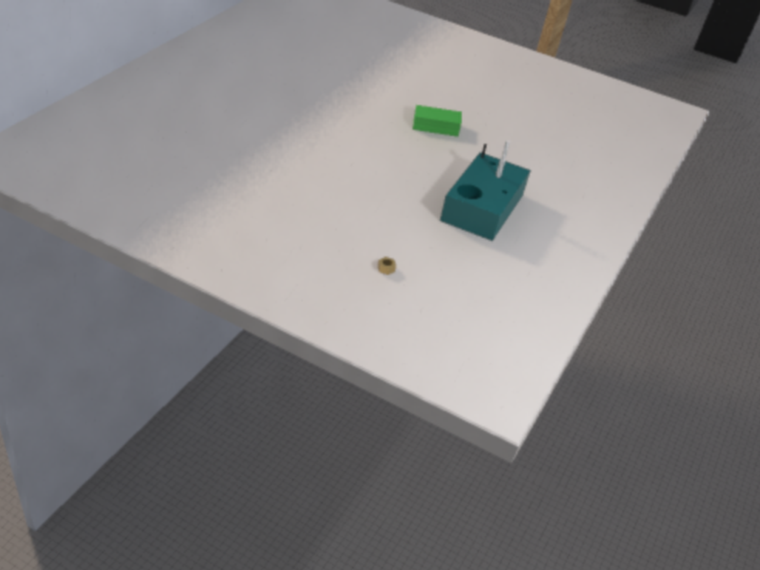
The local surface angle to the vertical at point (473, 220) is 0 degrees.
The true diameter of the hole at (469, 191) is 1.3in.
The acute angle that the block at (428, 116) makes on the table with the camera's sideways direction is 4 degrees.
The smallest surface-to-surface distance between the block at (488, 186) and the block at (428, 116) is 4.0in.
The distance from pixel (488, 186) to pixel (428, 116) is 7.9in.
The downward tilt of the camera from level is 40 degrees.
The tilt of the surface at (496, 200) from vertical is 89 degrees.
